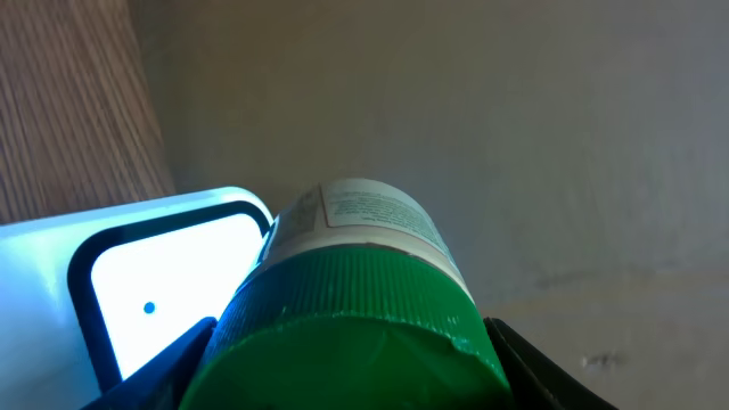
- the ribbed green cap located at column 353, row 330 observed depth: 6.2 centimetres
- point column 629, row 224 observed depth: 17.9 centimetres
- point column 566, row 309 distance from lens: 18.9 centimetres
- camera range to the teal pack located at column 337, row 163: Not found
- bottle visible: Yes
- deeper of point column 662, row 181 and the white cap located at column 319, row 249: Not in this picture
